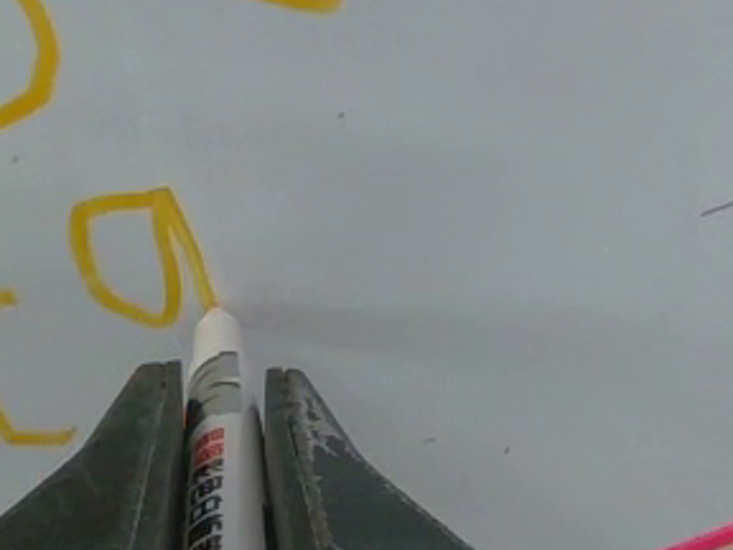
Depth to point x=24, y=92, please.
around 15.9 cm
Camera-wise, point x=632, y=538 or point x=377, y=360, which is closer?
point x=377, y=360
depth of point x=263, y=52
around 16.6 cm
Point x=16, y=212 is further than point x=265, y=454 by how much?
around 4.7 cm
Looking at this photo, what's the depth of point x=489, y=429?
around 22.6 cm
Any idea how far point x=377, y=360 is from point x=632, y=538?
around 8.5 cm
